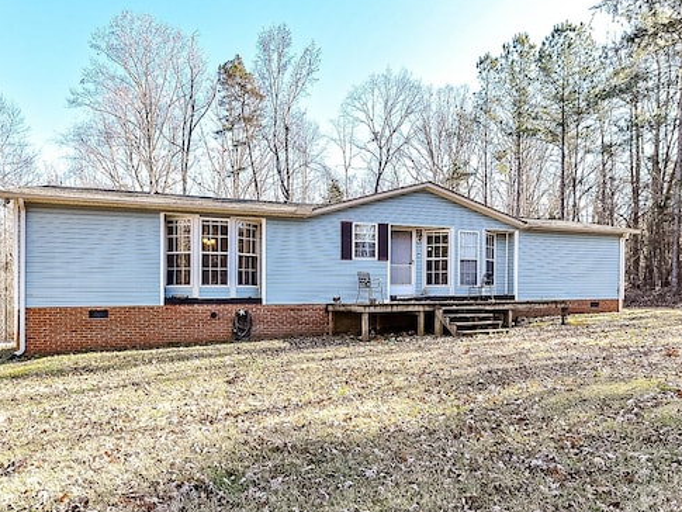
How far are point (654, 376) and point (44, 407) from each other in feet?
25.0

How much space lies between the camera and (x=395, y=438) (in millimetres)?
4337

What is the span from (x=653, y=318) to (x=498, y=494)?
487 inches

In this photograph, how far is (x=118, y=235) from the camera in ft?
32.8

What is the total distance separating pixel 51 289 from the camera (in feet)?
31.0

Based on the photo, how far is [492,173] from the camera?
2788 centimetres

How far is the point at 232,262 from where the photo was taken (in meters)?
11.0

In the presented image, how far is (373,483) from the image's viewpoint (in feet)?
11.3

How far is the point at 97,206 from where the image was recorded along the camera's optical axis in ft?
32.0

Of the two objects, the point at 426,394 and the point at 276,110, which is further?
the point at 276,110

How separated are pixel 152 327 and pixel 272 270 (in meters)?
2.91

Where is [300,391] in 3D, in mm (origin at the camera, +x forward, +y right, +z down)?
(5994, -523, 1734)

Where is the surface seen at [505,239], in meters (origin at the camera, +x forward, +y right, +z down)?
(14.25, 4.91, -0.48)

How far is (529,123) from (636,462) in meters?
22.8

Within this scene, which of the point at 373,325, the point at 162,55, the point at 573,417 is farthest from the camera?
the point at 162,55

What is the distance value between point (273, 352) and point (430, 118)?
22147mm

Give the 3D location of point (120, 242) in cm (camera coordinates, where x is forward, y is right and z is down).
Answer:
(999, -469, -28)

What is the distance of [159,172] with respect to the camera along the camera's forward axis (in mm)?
22835

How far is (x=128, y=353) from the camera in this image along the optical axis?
9155 millimetres

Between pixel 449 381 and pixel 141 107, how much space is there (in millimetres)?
20321

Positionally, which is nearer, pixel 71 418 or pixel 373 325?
pixel 71 418

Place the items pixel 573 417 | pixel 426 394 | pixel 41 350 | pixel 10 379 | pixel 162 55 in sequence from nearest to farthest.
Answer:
pixel 573 417, pixel 426 394, pixel 10 379, pixel 41 350, pixel 162 55
